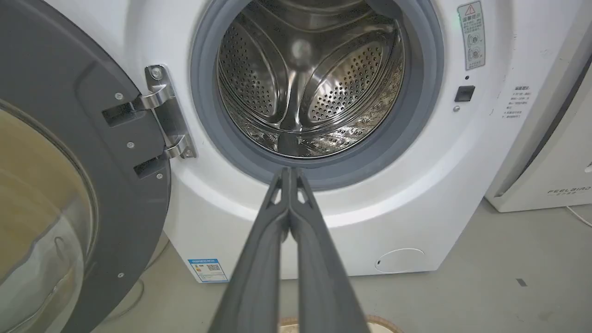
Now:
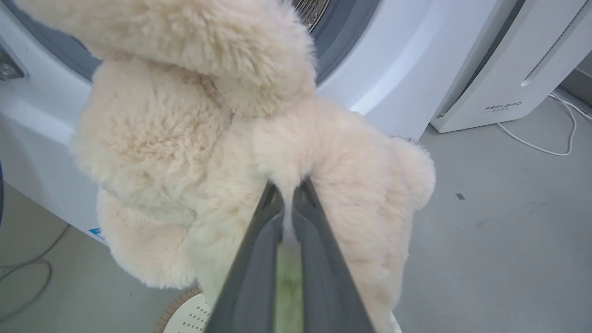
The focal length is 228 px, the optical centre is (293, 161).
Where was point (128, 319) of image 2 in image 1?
out of view
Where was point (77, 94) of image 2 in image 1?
[221, 169]
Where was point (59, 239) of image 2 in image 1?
[156, 264]
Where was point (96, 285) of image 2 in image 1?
[180, 308]
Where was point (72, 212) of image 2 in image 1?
[185, 244]
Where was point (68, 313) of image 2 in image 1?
[155, 328]
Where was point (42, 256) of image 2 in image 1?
[140, 275]
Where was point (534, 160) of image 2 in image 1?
out of view
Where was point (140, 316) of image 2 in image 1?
out of view
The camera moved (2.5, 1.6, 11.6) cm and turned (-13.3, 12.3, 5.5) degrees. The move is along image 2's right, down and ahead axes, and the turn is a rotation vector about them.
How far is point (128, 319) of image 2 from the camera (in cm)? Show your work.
Match in image 1: out of view, so can't triangulate
Estimated depth ≈ 40.6 cm
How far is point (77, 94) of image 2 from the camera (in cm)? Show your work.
Match in image 1: (221, 169)
Lens distortion: too large to triangulate
Estimated depth ≈ 23.5 cm
